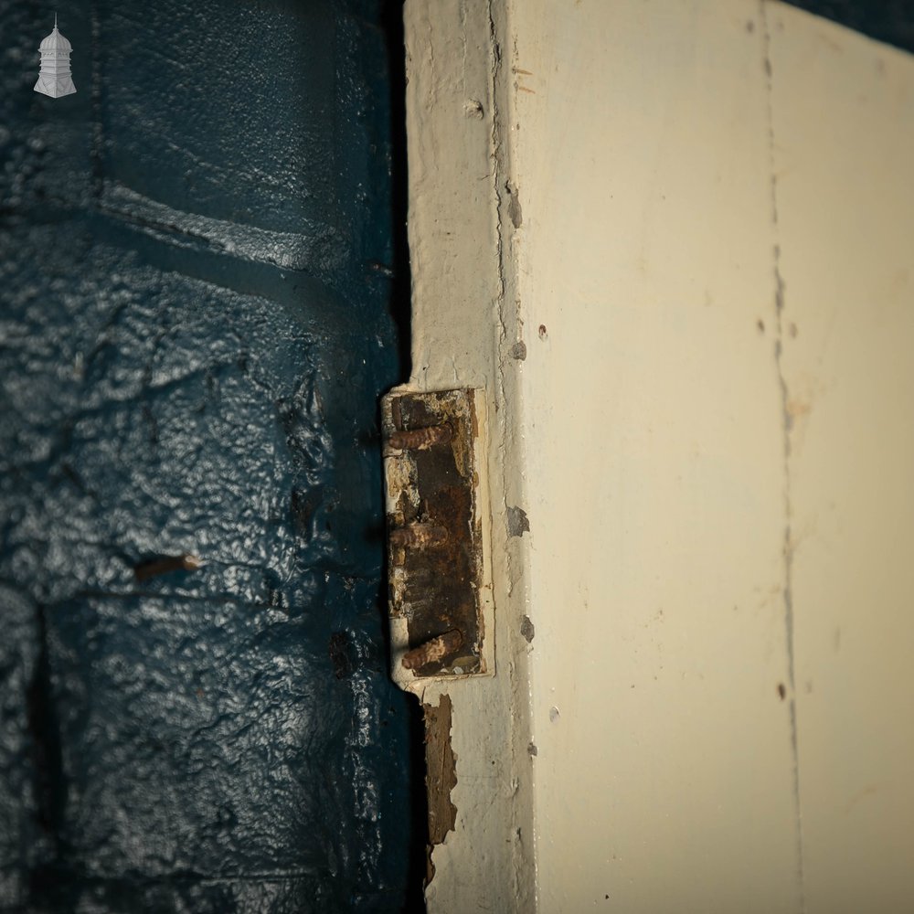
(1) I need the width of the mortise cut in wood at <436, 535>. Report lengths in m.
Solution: Looks like 0.034 m.
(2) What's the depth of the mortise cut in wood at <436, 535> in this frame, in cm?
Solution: I'd say 47.8 cm.
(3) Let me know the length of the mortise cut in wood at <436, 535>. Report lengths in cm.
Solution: Roughly 10.0 cm at its longest.
